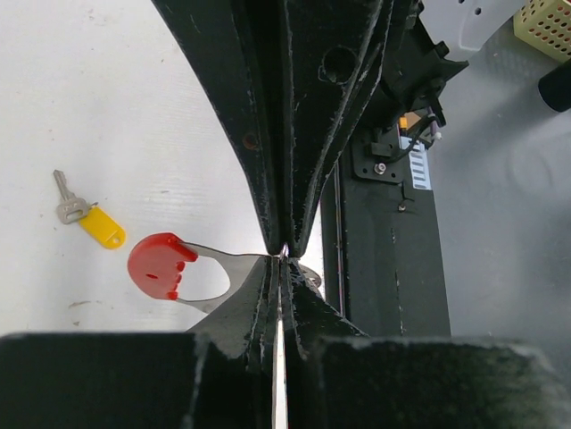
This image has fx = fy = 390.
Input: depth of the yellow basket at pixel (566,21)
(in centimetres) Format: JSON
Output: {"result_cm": 61.0}
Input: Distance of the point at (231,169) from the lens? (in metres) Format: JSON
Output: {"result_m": 0.416}
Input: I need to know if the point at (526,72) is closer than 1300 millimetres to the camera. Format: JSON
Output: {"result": true}
